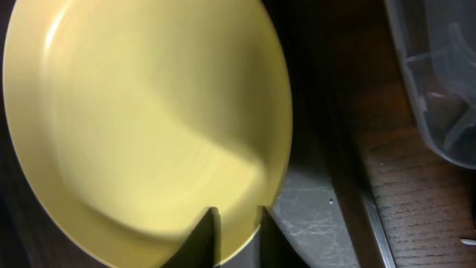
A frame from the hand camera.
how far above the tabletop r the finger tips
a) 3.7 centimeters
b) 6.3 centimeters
a) 3.7 centimeters
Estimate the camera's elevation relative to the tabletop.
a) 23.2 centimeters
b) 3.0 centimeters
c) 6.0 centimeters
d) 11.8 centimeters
d) 11.8 centimeters
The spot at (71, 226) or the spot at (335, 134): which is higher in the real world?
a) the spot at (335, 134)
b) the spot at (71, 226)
b) the spot at (71, 226)
